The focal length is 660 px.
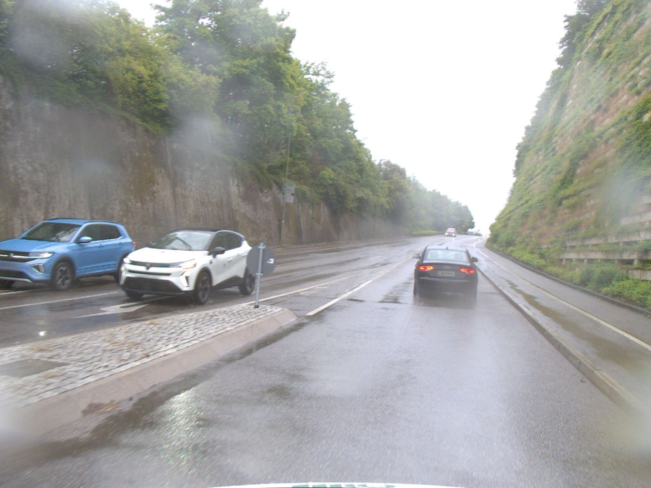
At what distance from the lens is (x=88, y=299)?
1359 centimetres

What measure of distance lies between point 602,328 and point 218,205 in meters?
22.8

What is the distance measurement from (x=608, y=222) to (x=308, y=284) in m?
13.0

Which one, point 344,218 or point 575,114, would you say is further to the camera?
point 344,218

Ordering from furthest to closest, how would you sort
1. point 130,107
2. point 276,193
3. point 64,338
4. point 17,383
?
point 276,193, point 130,107, point 64,338, point 17,383

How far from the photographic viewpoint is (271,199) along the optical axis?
3997 cm

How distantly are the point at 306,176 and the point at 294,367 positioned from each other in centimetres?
4286

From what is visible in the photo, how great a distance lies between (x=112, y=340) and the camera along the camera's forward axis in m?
7.95

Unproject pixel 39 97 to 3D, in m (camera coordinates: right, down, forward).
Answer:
(-8.83, -4.31, 20.04)

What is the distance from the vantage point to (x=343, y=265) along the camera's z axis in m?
28.6

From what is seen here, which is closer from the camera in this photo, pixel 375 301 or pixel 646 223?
pixel 375 301

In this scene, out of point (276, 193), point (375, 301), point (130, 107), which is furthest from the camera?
point (276, 193)

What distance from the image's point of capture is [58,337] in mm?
8192

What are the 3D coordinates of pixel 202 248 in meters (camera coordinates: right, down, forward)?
(-2.71, 0.10, 14.30)

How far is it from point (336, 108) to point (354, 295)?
38.9 meters

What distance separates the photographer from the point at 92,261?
52.1 feet

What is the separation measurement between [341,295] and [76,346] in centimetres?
979

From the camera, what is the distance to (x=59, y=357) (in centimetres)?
683

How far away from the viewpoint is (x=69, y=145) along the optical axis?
21.3 metres

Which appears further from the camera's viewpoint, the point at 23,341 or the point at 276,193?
the point at 276,193

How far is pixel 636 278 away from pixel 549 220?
21.2 m

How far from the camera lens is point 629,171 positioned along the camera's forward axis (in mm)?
24375

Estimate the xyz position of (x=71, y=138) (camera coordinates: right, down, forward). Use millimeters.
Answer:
(-8413, -3322, 21533)
